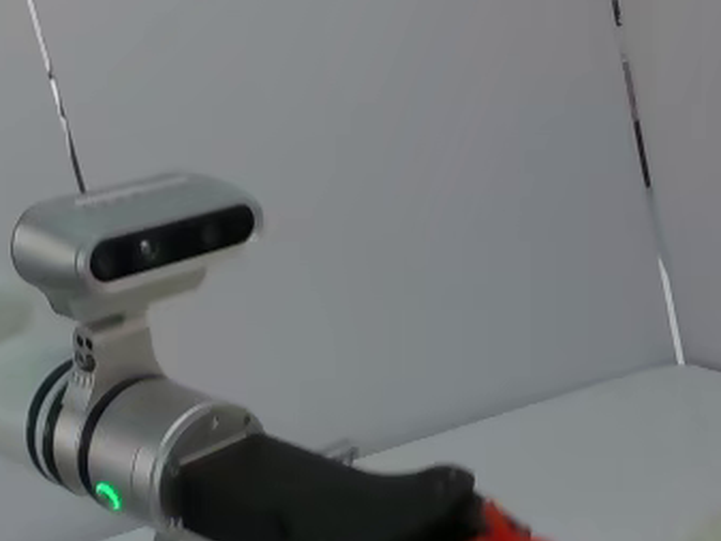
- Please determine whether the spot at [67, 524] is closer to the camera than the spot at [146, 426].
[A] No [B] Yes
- A
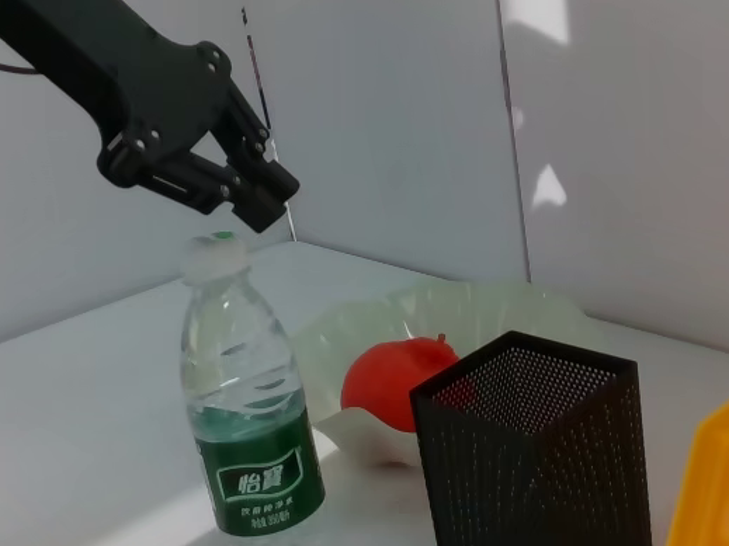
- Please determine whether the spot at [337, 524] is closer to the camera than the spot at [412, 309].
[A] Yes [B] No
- A
